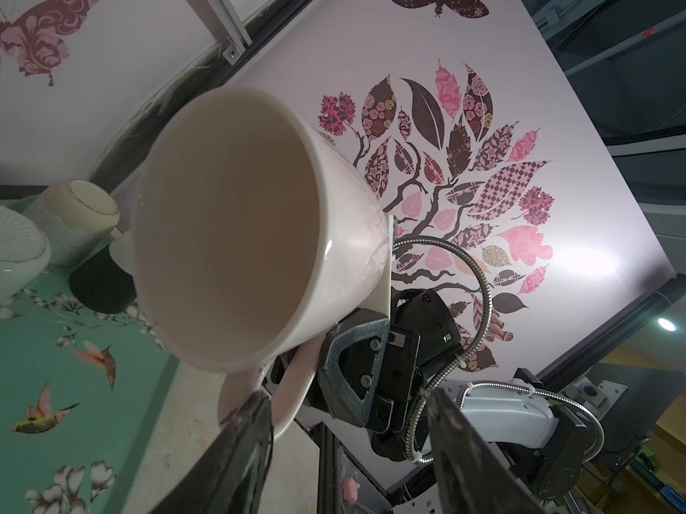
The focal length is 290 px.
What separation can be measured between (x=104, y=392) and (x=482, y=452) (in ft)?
1.517

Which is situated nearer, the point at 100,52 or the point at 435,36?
the point at 100,52

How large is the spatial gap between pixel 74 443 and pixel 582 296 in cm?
97.4

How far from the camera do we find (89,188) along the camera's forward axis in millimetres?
426

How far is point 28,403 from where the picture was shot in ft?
0.988

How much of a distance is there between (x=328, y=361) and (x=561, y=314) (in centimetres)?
80.9

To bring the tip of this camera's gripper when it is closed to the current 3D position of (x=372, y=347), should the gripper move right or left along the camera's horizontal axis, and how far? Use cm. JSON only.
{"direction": "right", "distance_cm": 1.9}

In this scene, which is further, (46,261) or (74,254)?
(74,254)

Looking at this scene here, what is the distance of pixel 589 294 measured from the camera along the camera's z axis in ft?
2.353

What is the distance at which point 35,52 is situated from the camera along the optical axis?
359mm

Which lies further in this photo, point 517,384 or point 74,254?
point 74,254

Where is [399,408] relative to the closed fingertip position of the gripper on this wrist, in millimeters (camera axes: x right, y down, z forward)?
(38, 47, 98)

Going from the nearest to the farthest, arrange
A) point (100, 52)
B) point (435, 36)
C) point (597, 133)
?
point (100, 52) < point (435, 36) < point (597, 133)

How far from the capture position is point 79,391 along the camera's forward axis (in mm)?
346

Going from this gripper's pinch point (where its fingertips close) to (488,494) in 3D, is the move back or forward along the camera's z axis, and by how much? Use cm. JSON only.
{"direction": "back", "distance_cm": 3.8}

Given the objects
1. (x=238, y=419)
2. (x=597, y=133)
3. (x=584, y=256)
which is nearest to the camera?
(x=238, y=419)

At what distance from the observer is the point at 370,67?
0.603 meters

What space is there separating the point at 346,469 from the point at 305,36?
924 millimetres

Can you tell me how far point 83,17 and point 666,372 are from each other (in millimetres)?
1169

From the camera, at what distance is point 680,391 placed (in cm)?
55.3

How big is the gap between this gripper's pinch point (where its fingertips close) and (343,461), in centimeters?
75.3

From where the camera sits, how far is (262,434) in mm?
85

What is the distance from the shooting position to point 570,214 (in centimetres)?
67.5

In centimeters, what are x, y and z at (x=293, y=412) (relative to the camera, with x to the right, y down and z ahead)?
(-2.1, 6.1, 12.3)

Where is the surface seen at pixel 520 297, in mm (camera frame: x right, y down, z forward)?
(440, 92, 714)

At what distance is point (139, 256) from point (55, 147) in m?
0.598

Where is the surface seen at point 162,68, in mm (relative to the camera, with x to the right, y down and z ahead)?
(-337, -329, 522)
